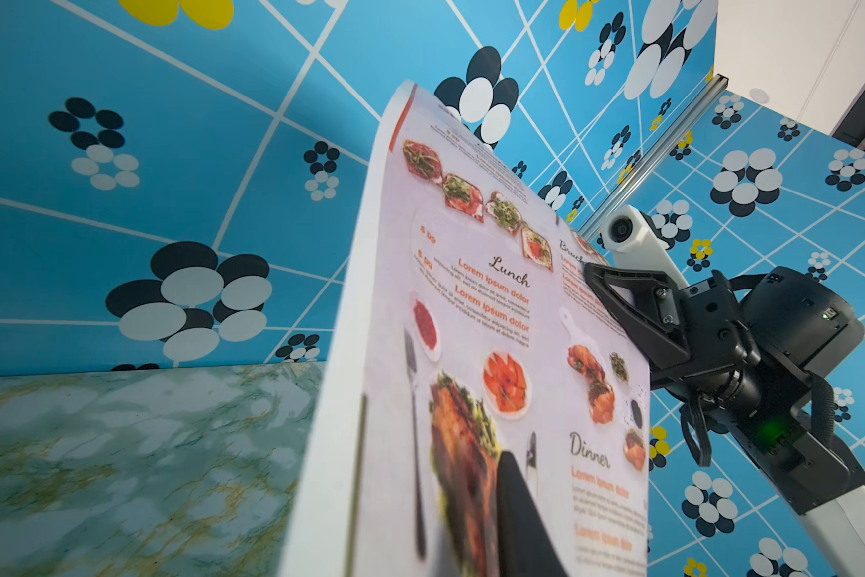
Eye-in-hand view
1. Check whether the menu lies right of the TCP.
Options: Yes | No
Yes
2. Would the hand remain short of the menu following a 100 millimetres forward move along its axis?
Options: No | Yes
No
